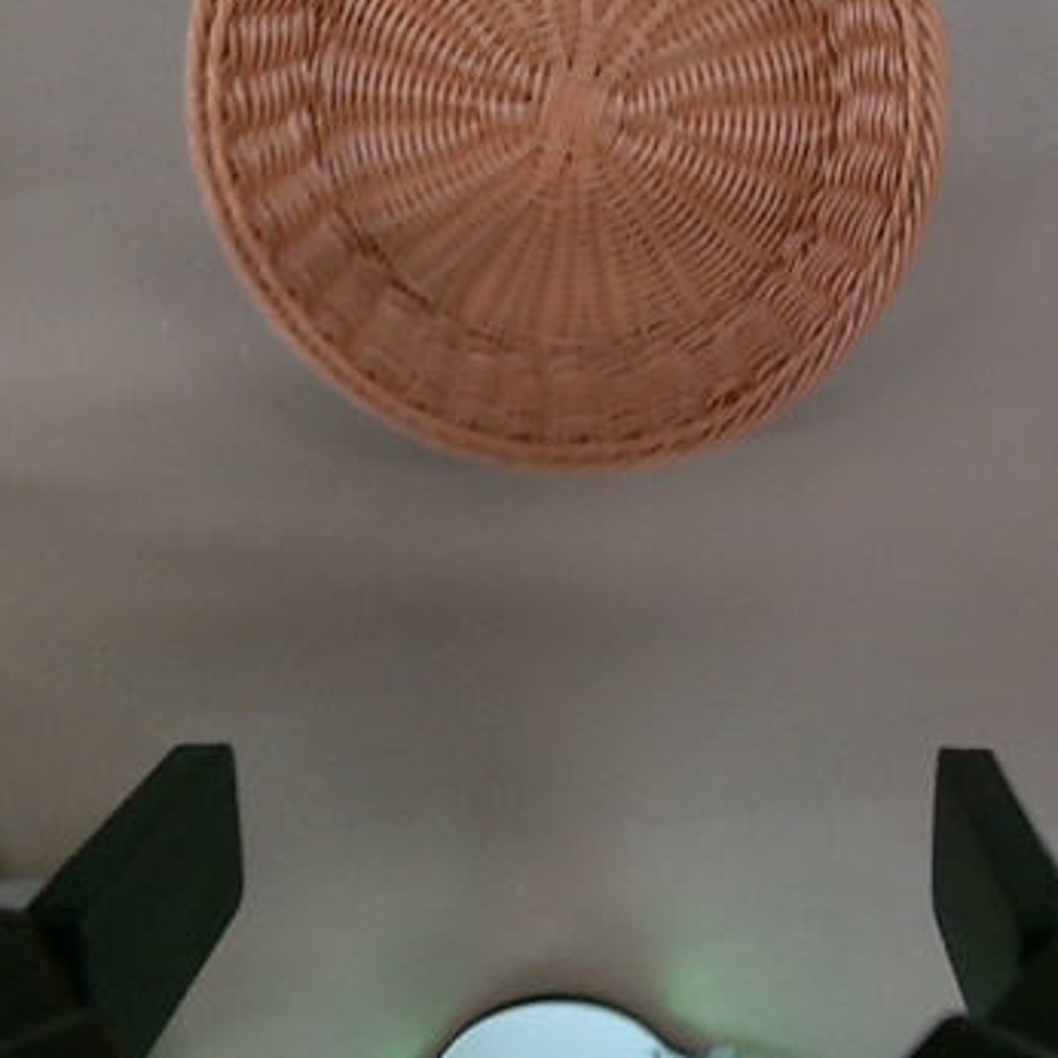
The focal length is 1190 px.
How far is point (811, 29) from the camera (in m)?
0.488
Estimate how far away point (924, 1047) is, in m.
0.085
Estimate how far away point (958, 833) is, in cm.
13.3
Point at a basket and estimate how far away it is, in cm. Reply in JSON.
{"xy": [570, 71], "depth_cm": 49.1}
